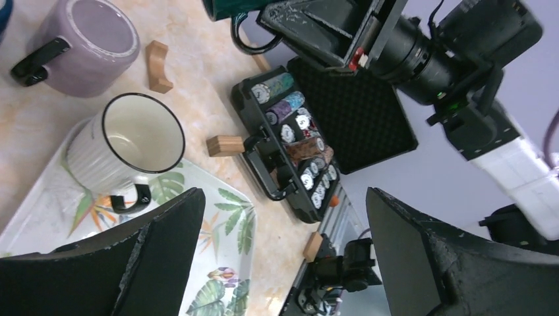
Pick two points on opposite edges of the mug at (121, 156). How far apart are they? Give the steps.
Actual size ≈ 12.2 cm
Endpoints: (94, 191), (164, 104)
Apparent size = √((164 − 94)² + (191 − 104)²) = 112 px
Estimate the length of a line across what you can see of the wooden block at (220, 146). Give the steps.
Actual size ≈ 6.4 cm
Endpoints: (207, 146), (243, 146)
Apparent size = 243 − 207 = 36 px
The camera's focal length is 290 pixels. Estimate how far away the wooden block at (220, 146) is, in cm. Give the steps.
Depth = focal length × actual size / apparent size = 290 × 6.4 / 36 = 51.6 cm
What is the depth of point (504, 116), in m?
0.29
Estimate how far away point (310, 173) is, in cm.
64.5
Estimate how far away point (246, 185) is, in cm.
54.0
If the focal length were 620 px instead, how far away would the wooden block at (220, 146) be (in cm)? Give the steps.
Depth = focal length × actual size / apparent size = 620 × 6.4 / 36 = 110.2 cm
